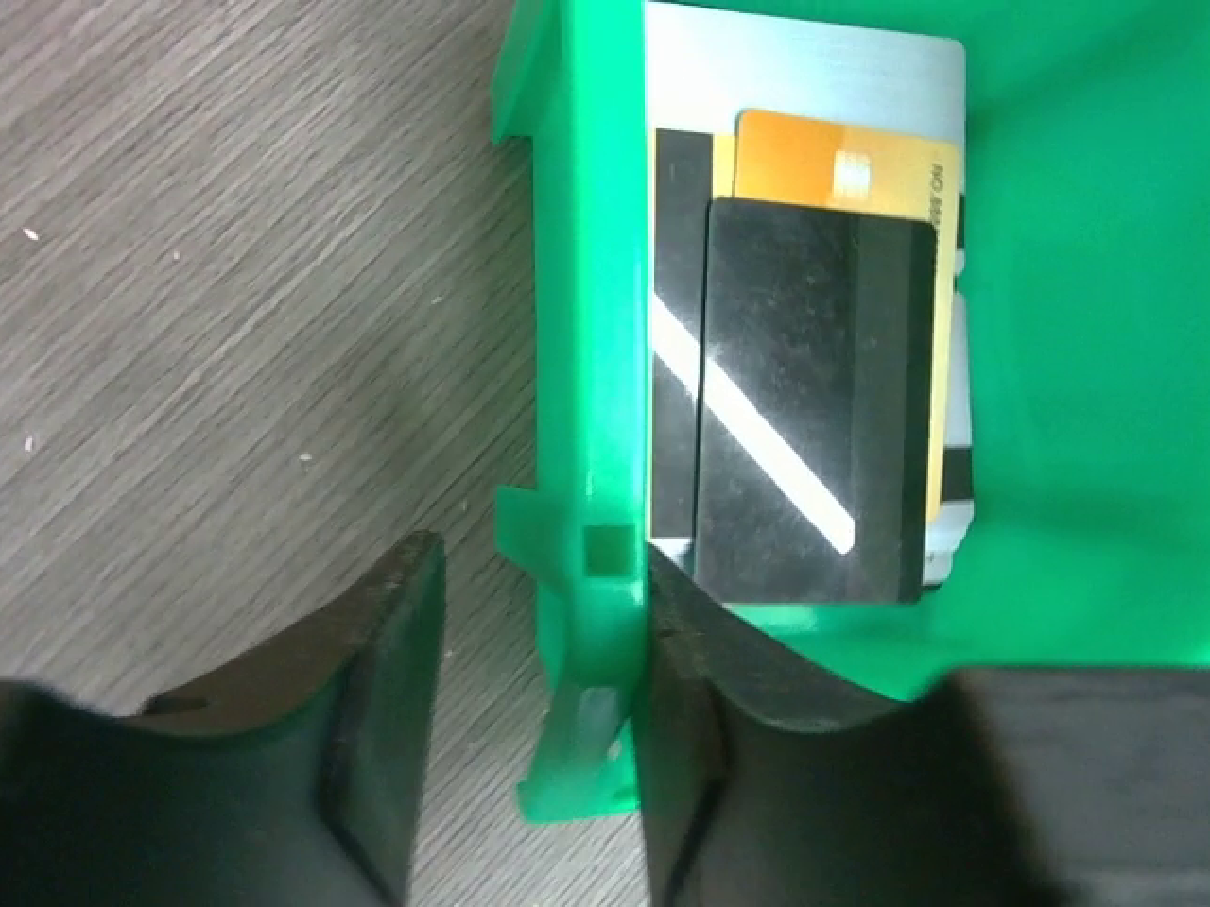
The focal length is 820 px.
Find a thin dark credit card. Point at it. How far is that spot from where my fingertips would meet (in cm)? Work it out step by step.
Where the fingertips would meet: pixel (528, 556), depth ≈ 14.9 cm
Thin dark credit card: pixel (817, 274), depth ≈ 17.6 cm
Forward = object depth - fingertip depth = 17.6 - 14.9 = 2.7 cm
Right of the fingertips ≈ 6.2 cm
Down from the fingertips ≈ -5.8 cm
Distance = √(forward² + right² + down²) = √(2.7² + 6.2² + (-5.8)²) = 8.9 cm
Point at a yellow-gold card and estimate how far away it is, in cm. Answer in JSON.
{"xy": [812, 161], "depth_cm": 17.6}
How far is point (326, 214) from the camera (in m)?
0.176
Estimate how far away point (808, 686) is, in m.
0.079
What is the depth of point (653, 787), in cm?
10.4
